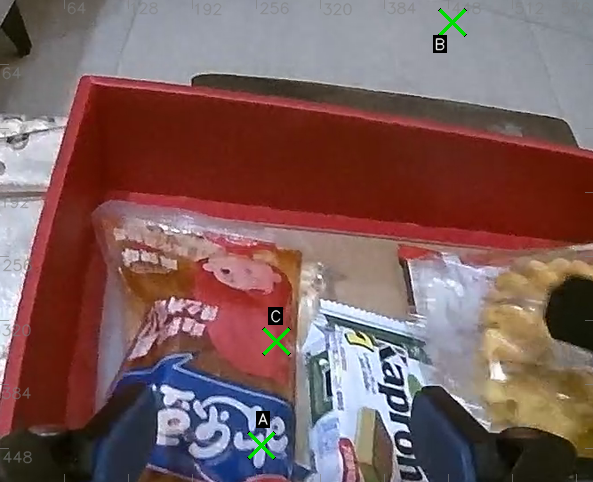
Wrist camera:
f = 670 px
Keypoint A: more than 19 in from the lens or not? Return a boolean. false
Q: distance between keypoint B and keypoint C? 32.4 in
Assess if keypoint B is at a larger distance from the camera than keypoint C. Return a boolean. true
